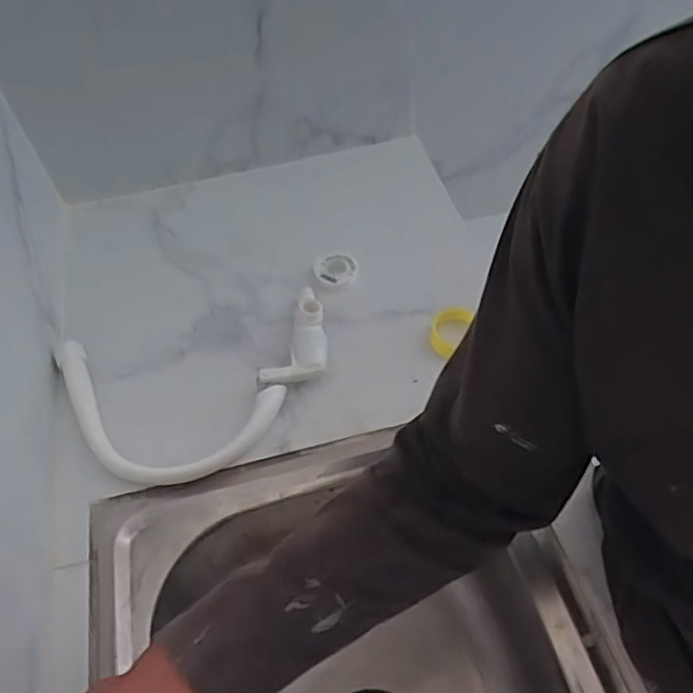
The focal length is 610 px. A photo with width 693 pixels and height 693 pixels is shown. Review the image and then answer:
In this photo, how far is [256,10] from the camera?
0.727m

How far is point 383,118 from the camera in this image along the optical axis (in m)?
0.927

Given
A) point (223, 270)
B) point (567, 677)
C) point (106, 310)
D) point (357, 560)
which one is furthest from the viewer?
point (223, 270)

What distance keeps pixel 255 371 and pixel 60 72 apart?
1.669 ft

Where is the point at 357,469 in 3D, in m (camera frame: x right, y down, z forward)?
(0.010, 0.121, 0.600)

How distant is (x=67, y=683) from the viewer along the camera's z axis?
1.644ft

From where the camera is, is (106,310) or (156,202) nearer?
(106,310)

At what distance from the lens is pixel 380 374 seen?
651mm

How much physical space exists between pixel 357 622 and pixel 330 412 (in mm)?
251

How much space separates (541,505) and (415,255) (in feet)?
2.367

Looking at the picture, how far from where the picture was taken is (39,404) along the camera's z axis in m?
0.643

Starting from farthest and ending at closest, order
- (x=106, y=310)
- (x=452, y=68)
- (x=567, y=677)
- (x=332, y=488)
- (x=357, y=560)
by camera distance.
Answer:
(x=452, y=68) → (x=106, y=310) → (x=332, y=488) → (x=567, y=677) → (x=357, y=560)

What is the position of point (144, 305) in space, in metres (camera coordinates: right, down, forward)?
(-0.231, -0.047, 0.701)

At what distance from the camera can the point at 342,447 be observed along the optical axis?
0.609 meters

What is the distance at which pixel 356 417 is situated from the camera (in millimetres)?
627

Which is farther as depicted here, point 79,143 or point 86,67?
point 79,143

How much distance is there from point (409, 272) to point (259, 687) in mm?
802

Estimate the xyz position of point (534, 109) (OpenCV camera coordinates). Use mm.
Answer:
(313, -394, 1022)

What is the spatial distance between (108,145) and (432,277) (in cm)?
60.1

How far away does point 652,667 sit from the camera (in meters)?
0.417

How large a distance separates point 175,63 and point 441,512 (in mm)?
640

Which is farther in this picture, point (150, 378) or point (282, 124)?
point (282, 124)

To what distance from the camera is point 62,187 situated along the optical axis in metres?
1.139
